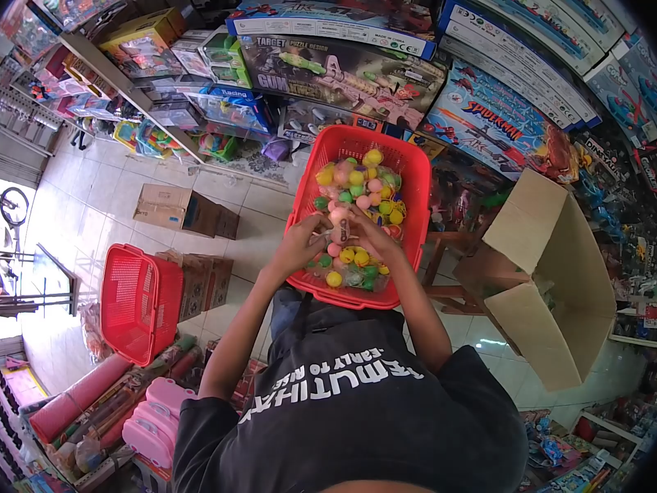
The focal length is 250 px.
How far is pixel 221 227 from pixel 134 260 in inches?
19.71

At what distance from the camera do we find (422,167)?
0.559m

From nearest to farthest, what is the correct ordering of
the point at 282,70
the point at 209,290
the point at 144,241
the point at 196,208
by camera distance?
the point at 282,70
the point at 196,208
the point at 209,290
the point at 144,241

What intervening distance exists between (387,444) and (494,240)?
0.441 metres

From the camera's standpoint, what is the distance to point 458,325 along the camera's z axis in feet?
4.384

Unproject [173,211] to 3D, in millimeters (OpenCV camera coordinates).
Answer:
(-609, -140, 860)

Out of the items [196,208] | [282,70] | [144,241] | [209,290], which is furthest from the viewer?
[144,241]

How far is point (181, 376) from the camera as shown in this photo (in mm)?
937

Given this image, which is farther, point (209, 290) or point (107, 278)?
point (209, 290)

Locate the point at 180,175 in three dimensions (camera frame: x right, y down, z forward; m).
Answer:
(-0.987, -0.481, 1.444)

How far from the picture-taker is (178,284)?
0.838 m

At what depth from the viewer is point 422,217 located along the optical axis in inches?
21.40

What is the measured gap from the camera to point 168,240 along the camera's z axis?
4.733 ft

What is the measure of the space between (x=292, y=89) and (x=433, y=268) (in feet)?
3.107

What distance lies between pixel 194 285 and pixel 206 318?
21.54 inches

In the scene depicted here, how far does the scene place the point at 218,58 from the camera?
467mm

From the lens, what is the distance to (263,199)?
57.63 inches

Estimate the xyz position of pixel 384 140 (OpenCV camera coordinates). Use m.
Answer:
(0.147, -0.273, 0.602)

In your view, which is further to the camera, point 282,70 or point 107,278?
point 107,278

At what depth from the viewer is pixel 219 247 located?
142.7 cm

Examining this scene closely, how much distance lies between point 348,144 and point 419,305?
629mm

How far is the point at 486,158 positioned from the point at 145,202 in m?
1.240

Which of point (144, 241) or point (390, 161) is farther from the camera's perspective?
point (144, 241)
